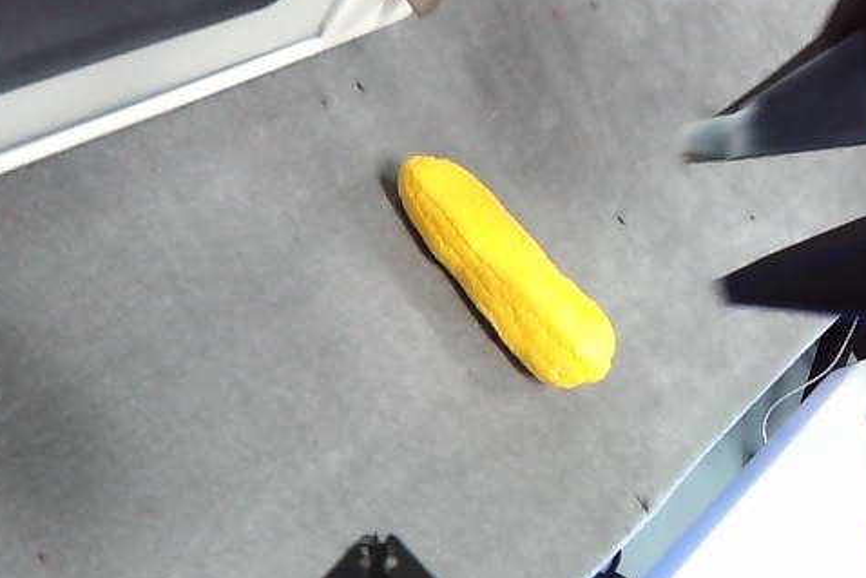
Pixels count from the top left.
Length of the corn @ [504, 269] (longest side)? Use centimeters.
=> 13.8 centimeters
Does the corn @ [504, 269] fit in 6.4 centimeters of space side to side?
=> yes
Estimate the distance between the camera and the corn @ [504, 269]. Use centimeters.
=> 37.5 centimeters
